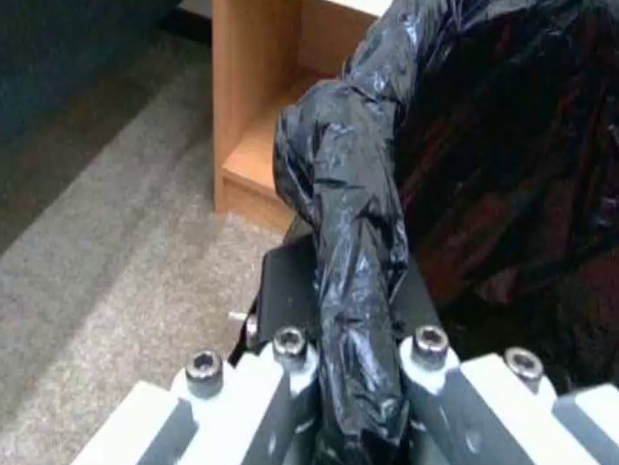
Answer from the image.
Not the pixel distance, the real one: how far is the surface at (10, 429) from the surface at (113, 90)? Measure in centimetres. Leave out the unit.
54.7
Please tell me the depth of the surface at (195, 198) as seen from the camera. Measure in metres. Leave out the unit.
0.686
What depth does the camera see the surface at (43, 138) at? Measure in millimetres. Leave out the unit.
720
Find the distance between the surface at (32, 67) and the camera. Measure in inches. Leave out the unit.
16.2
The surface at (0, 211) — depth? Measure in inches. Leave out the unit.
24.1
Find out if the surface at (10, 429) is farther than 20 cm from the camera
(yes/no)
Yes
